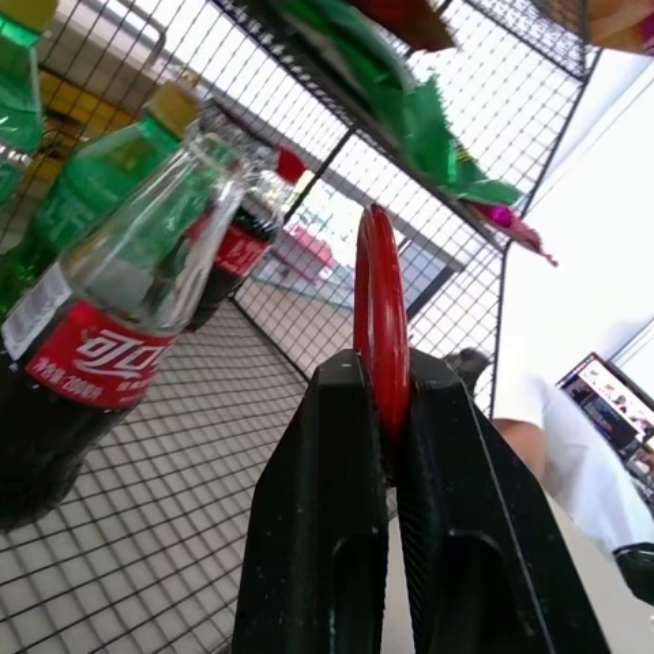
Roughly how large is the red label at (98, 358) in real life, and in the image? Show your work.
True size ≈ 3.7 cm
Edge pixels: (48, 338), (150, 379)
Apparent size = √((150 - 48)² + (379 - 338)²) = 110 px
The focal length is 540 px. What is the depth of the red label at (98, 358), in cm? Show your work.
Distance from the camera = focal length × true size / apparent size = 540 × 3.7 / 110 = 18.2 cm
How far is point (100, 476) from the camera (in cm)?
26.4
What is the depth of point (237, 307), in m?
0.548
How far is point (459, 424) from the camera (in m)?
0.070
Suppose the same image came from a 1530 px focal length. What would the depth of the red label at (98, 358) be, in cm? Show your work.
Distance from the camera = focal length × true size / apparent size = 1530 × 3.7 / 110 = 51.5 cm
